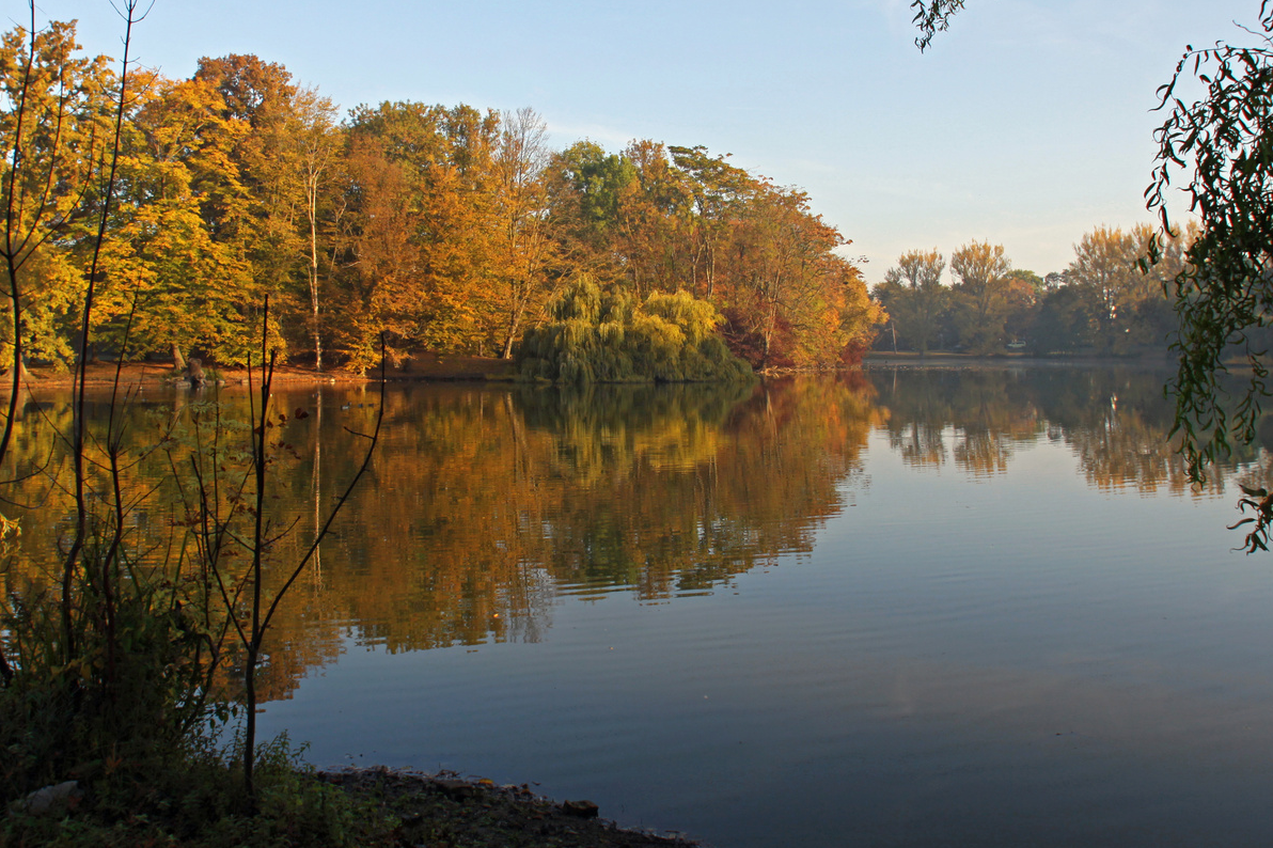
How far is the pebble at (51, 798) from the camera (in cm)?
318.0
